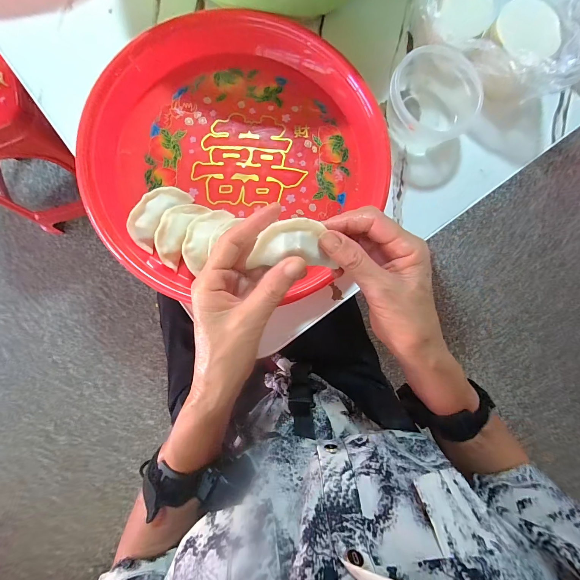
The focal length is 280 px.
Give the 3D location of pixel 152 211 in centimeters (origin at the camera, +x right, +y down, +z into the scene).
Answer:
(-14.4, -8.2, 29.4)

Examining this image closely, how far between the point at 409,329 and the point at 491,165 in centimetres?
28.2

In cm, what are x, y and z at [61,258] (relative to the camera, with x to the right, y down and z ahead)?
(-75.0, -10.4, 92.2)

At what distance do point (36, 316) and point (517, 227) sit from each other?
1.67 m

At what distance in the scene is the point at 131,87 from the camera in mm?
297

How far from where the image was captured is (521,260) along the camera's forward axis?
1.01m

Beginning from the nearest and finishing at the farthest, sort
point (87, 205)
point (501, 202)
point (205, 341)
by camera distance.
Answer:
point (205, 341), point (87, 205), point (501, 202)

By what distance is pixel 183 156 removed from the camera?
12.39 inches

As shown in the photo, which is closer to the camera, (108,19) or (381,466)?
(381,466)

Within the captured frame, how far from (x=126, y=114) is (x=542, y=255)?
1.30m

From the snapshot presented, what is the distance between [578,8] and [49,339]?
1325mm

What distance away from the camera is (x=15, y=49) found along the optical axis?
301mm

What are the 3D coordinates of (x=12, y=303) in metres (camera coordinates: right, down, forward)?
(-0.887, 0.044, 0.898)

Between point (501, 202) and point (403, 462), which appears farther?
point (501, 202)

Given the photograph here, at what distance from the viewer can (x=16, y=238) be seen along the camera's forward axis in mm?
907

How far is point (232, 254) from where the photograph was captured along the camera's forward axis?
211 millimetres

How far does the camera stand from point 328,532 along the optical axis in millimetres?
174

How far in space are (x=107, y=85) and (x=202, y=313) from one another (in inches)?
10.60

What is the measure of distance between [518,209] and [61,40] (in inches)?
50.17

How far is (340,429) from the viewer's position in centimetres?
32.2

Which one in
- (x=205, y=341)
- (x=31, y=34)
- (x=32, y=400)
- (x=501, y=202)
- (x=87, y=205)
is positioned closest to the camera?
(x=205, y=341)

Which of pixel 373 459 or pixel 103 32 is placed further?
pixel 103 32

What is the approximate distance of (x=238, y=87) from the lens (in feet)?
1.06
